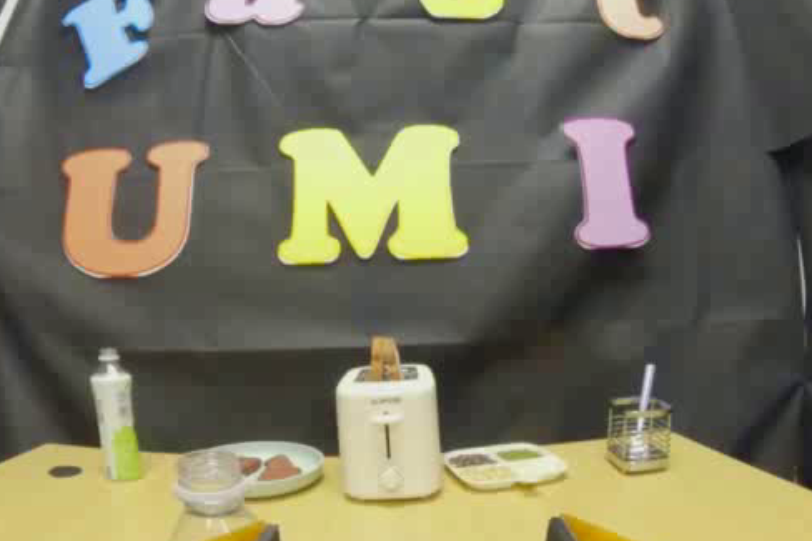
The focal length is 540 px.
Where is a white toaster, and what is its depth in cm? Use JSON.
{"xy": [385, 408], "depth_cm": 61.1}
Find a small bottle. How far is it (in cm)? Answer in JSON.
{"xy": [112, 383], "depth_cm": 63.8}
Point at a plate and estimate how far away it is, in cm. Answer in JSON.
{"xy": [260, 450], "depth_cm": 78.3}
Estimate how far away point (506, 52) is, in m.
0.948
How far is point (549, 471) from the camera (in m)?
0.658
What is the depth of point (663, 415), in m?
0.675
